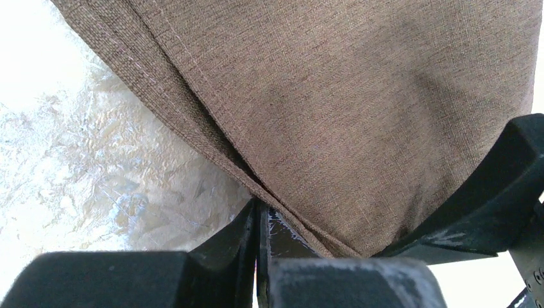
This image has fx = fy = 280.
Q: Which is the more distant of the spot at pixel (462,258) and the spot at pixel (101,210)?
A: the spot at pixel (462,258)
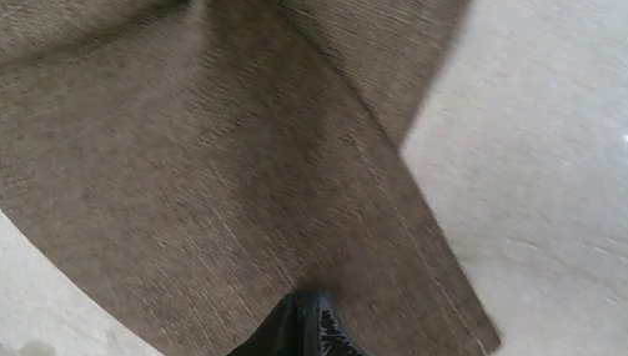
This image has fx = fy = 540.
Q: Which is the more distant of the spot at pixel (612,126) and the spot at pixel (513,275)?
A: the spot at pixel (513,275)
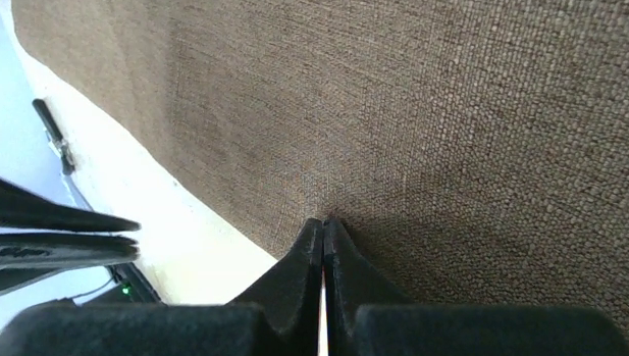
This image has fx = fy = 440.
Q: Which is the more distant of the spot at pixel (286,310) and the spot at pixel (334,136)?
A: the spot at pixel (334,136)
